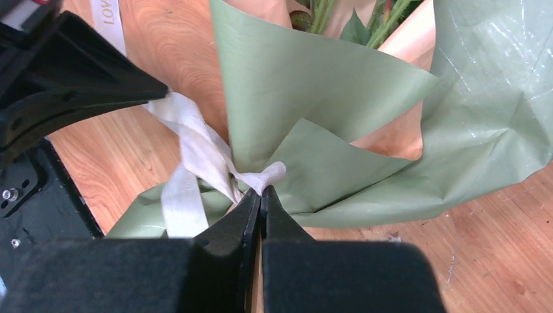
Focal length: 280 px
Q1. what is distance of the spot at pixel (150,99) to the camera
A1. 0.220 m.

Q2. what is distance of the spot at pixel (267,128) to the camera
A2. 0.147 m.

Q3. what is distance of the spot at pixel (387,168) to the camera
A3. 0.161 m.

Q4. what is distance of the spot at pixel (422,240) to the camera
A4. 0.208 m.

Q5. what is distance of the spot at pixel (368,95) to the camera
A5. 0.142 m.

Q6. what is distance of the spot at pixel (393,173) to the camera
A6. 0.176 m.

